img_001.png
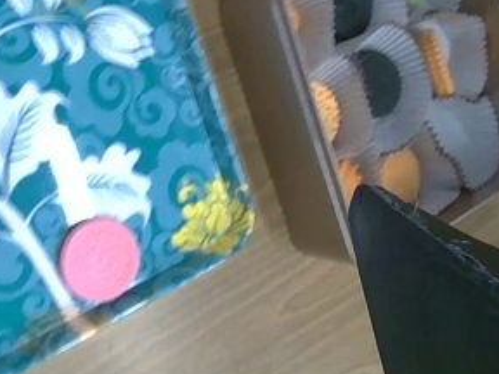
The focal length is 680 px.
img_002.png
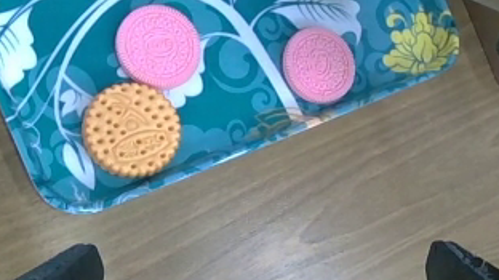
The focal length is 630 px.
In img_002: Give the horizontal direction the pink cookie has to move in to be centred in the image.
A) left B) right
B) right
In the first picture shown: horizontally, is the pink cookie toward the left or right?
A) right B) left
B) left
